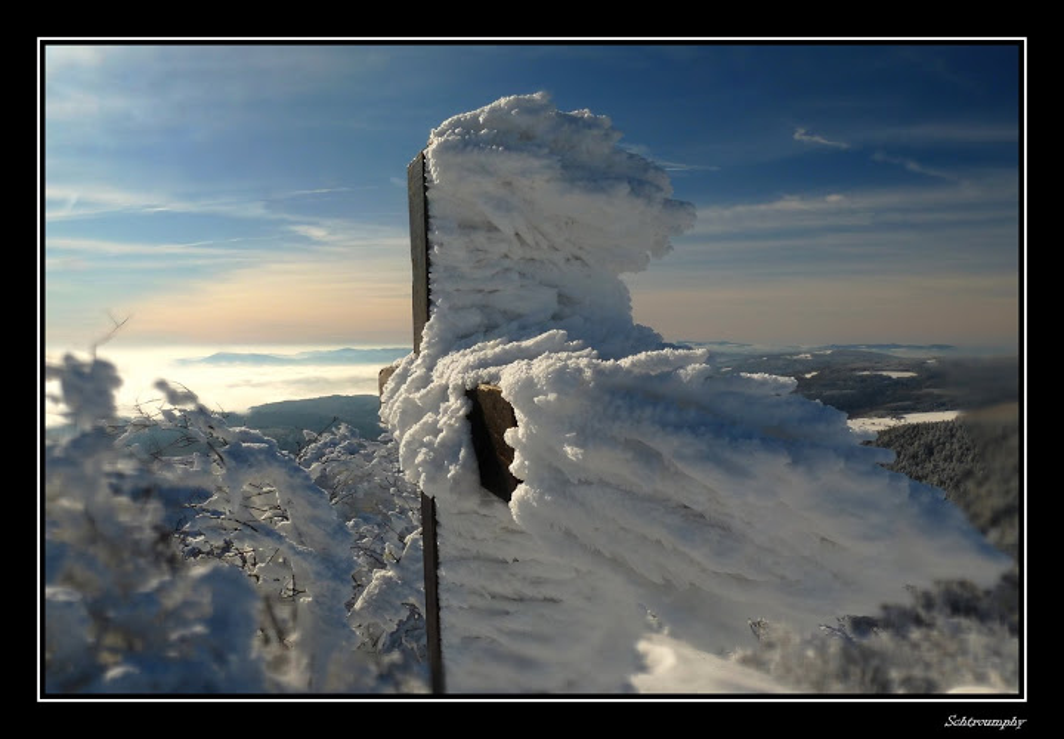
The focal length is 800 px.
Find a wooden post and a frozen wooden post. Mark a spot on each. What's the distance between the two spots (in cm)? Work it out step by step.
Wooden post: pixel (429, 501), depth ≈ 162.7 cm
Frozen wooden post: pixel (479, 417), depth ≈ 133.4 cm
Difference across the image ≈ 22.5 cm
Depth difference = 162.7 − 133.4 = 29.3 cm
Total distance = √(difference across the image² + depth difference²) = √(22.5² + 29.3²) = 36.9 cm
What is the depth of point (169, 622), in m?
1.000
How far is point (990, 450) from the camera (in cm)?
117.0
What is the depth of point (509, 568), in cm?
152.7
